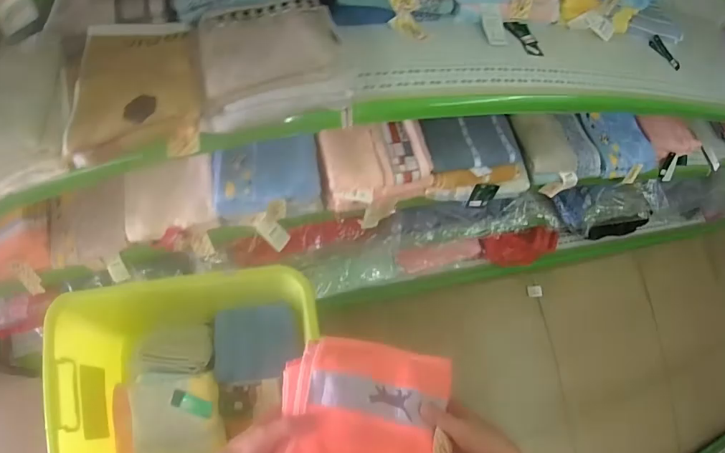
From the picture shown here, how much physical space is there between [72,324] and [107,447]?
0.302 metres

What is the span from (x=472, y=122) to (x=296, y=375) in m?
0.594

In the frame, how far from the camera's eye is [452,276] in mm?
1487

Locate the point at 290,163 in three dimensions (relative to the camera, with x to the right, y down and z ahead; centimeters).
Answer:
(-12.6, -11.4, 77.3)

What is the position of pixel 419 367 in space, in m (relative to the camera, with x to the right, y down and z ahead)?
(0.068, 0.165, 0.495)

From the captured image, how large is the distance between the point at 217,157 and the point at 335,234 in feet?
1.224

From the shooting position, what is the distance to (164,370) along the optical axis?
2.566 feet

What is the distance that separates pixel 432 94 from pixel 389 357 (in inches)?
14.65

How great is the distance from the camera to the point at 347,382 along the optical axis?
1.549ft

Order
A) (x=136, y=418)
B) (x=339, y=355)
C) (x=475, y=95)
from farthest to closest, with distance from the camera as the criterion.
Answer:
1. (x=136, y=418)
2. (x=475, y=95)
3. (x=339, y=355)

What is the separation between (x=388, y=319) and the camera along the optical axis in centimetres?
155.8

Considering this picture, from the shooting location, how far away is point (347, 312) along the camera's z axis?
1.489 m

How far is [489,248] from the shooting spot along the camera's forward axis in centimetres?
138.8

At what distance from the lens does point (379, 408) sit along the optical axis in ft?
1.489

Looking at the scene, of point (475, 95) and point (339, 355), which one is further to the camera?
point (475, 95)

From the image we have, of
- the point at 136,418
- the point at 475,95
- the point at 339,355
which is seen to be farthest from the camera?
the point at 136,418

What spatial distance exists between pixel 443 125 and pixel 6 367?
1708 millimetres

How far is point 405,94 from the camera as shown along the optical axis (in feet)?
1.986

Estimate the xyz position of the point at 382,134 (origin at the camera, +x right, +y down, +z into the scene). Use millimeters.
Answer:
(37, -171, 801)

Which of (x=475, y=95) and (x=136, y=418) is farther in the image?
(x=136, y=418)

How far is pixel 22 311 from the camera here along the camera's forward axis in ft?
3.109

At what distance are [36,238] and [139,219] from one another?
0.813 ft
